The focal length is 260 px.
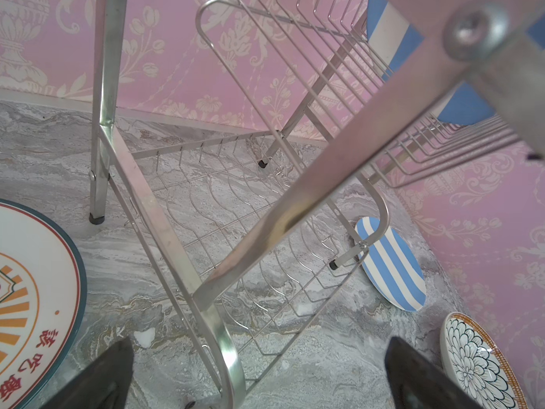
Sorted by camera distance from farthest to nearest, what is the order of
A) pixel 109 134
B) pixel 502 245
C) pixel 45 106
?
pixel 502 245 > pixel 45 106 > pixel 109 134

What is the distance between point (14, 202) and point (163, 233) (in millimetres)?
194

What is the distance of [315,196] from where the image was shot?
0.09 metres

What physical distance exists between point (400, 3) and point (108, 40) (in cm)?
17.4

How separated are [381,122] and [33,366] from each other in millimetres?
301

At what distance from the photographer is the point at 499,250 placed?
2.215ft

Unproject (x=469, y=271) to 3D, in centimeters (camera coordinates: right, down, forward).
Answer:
(52.5, 16.8, 72.4)

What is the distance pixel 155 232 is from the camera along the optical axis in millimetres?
181

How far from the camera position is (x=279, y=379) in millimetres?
326

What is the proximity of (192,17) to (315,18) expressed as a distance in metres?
0.21

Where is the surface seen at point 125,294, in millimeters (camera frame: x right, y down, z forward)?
(-164, 94, 282)

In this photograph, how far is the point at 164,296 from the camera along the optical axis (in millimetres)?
302

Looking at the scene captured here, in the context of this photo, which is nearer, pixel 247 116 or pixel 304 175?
pixel 304 175

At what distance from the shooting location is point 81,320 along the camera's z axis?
228mm

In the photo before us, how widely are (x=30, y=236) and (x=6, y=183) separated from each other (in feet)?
0.25

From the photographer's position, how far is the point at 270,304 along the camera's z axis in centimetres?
37.4

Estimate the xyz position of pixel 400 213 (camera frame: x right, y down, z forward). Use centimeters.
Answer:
(36.0, 2.2, 75.6)

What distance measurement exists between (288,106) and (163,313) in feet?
1.55

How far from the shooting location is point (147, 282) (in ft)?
0.98

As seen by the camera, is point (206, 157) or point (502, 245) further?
point (502, 245)

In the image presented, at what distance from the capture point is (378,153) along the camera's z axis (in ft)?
0.23

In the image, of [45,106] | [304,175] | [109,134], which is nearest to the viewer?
[304,175]

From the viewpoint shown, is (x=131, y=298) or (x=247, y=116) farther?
(x=247, y=116)
